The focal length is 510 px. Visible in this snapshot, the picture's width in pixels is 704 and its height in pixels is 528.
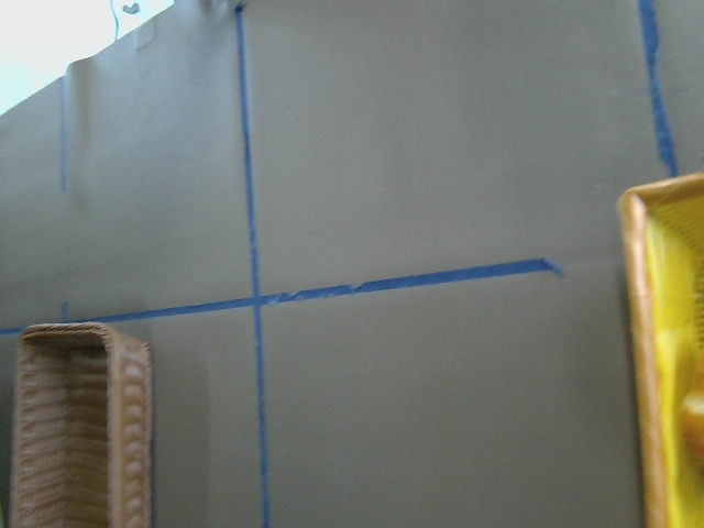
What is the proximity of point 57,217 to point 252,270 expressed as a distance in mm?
437

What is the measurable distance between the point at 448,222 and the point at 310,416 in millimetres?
239

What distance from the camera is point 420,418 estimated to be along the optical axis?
448 millimetres

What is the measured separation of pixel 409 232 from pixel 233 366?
263 mm

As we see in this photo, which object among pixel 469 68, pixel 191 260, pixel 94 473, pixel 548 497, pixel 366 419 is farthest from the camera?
pixel 94 473

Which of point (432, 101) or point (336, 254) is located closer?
point (432, 101)

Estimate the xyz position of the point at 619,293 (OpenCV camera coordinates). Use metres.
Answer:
(0.193, 0.022, 0.367)

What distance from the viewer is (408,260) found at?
46.2 cm

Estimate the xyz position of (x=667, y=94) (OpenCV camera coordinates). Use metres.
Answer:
(0.221, -0.119, 0.357)

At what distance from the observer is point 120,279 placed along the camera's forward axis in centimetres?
70.5

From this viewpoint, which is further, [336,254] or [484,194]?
[336,254]

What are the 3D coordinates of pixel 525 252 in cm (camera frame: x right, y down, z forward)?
(13.7, -0.8, 40.5)

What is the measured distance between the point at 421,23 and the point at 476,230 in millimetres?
200

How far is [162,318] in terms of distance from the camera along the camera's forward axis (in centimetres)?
65.1

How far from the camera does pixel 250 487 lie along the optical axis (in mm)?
553

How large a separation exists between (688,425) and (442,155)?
27.0 centimetres

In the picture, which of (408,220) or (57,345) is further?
(57,345)

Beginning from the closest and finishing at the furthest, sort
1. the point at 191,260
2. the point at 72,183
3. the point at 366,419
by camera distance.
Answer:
the point at 366,419
the point at 191,260
the point at 72,183

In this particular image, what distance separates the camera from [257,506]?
1.792ft

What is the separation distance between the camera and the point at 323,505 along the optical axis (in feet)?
1.637

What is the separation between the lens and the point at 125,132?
2.344 ft

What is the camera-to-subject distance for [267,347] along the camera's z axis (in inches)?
21.66

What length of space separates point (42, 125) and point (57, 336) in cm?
39.6
